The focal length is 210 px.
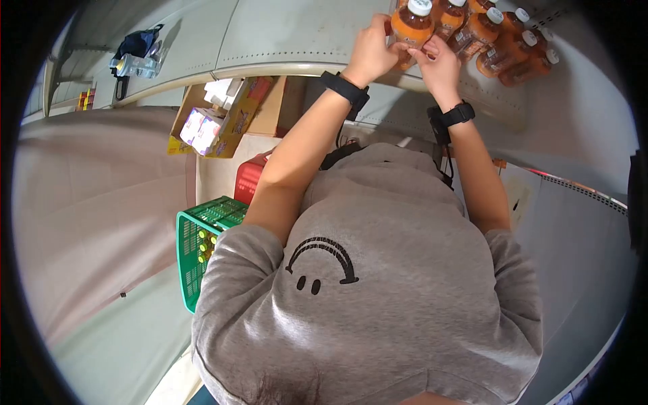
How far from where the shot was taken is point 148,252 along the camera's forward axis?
101.8 centimetres

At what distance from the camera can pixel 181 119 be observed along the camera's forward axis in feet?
2.142

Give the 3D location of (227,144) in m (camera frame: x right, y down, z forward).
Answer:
(-0.401, -0.232, 0.729)

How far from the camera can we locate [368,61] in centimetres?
23.3

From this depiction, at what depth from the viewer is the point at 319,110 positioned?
9.99 inches

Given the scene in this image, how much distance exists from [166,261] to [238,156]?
945mm

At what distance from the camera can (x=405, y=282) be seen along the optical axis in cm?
14.3

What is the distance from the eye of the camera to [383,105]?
0.939 meters

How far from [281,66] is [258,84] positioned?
27.4cm

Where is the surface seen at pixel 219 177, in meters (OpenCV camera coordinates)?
(-0.863, -0.202, 1.468)

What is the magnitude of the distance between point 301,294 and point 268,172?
0.591 feet

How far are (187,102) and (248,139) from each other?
2.242 ft

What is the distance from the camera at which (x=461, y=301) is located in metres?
0.128

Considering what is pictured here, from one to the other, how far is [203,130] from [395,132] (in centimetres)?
96.6

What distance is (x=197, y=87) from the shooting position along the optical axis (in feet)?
2.074

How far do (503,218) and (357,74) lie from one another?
29.5cm

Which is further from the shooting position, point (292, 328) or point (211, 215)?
point (211, 215)

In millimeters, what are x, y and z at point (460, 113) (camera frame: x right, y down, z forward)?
(190, -129, 234)

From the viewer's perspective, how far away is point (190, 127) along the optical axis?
0.624 metres

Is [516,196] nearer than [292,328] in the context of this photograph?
No
